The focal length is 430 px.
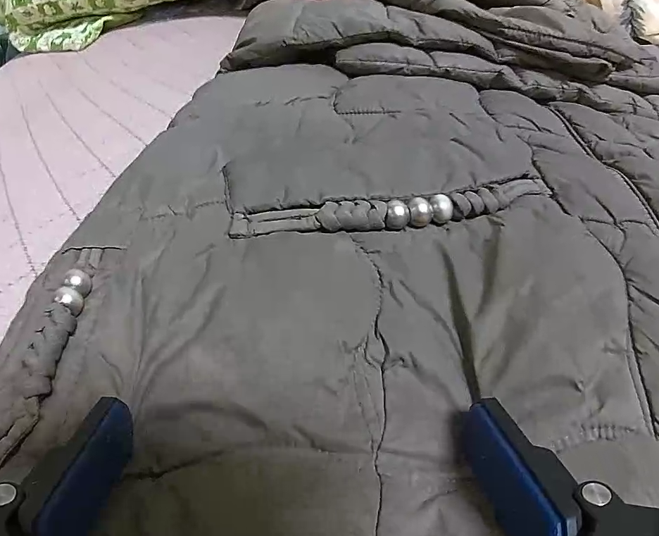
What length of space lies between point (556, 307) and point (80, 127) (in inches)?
14.09

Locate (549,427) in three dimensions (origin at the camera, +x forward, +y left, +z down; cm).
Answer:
(9.6, -5.7, 4.0)

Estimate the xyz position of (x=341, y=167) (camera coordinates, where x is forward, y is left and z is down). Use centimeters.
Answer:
(18.3, -0.6, -4.3)

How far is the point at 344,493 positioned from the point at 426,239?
94mm

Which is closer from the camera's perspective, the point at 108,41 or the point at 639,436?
the point at 639,436

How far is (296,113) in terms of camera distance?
0.752ft

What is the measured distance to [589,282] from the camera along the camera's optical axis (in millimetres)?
131

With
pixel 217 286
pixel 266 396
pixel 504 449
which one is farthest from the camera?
pixel 217 286

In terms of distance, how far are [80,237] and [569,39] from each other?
34.9 cm

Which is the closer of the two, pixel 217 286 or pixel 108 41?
pixel 217 286

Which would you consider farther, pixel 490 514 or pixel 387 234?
pixel 387 234

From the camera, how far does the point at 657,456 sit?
3.40 inches

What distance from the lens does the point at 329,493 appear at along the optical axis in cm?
8.9

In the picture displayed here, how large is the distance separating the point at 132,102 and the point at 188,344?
0.310 meters

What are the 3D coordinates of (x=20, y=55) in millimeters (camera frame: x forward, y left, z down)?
(554, 534, -382)

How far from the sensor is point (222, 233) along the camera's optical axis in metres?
0.153

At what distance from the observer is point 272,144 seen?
0.198m

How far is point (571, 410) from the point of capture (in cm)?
9.9

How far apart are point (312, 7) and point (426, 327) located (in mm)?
309

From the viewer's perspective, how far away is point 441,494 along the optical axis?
89 millimetres

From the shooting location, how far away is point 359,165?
0.605 ft

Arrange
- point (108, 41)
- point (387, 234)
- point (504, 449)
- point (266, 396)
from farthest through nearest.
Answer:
point (108, 41), point (387, 234), point (266, 396), point (504, 449)

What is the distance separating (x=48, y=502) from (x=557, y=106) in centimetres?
35.3
